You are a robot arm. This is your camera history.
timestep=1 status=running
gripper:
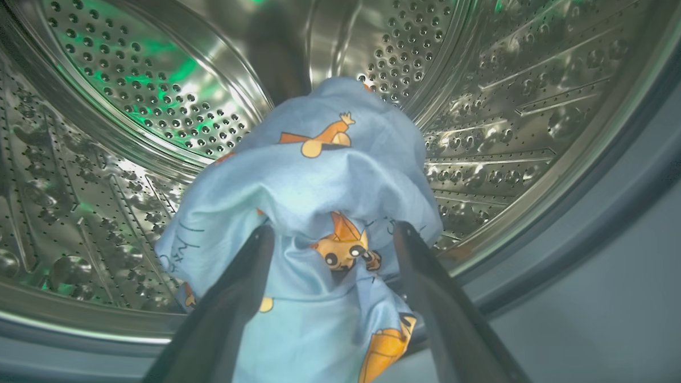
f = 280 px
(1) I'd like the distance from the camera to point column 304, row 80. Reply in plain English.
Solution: Point column 304, row 80 sits about 325 millimeters away.
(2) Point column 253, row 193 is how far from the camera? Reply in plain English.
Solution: It's roughly 109 millimeters from the lens.
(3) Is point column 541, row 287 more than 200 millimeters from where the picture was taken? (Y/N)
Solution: N
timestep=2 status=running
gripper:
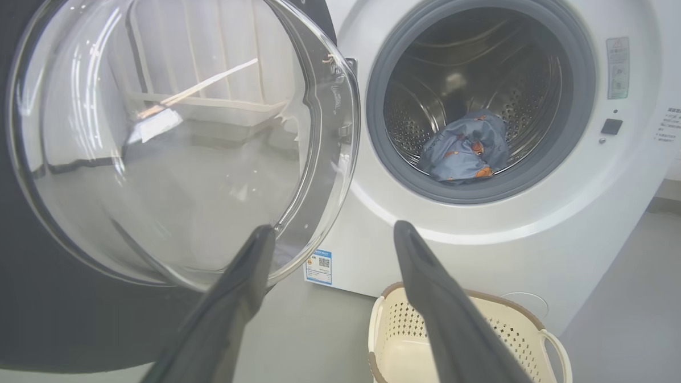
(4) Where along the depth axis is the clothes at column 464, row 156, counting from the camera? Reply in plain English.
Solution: Its depth is about 532 millimeters.
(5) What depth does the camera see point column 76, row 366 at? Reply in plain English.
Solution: The camera is 203 millimeters from point column 76, row 366.
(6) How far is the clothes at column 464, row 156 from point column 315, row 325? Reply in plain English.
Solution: Around 480 millimeters.
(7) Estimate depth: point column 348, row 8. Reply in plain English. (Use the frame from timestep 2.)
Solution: Estimated at 406 millimeters.
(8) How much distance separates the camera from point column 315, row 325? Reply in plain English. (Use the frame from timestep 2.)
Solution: About 610 millimeters from the camera.
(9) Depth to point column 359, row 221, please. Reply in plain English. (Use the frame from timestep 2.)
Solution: It's roughly 567 millimeters from the lens.
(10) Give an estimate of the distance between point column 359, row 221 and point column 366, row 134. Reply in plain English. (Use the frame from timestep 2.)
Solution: That's roughly 178 millimeters.
